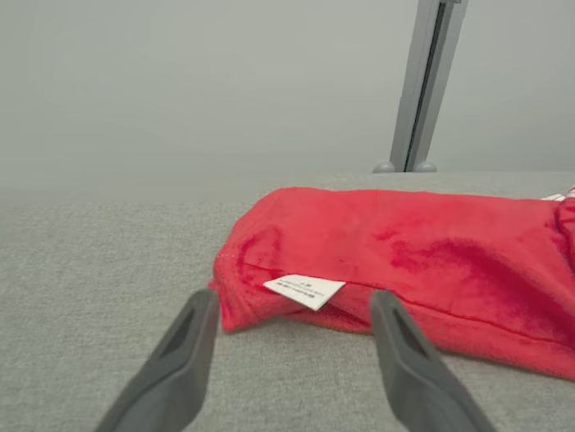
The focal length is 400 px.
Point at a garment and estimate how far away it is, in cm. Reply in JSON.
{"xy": [440, 263], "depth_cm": 19.7}
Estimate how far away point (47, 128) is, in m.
0.58
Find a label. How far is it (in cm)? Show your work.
Location: (304, 289)
Edges: (264, 286), (332, 296)
Size in pixels = √((332 − 264)² + (296 − 286)²) = 69 px
Real size ≈ 3.3 cm
Depth = focal length × real size / size in pixels = 400 × 3.3 / 69 = 19.1 cm
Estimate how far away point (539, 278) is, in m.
0.18
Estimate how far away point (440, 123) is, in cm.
63.8
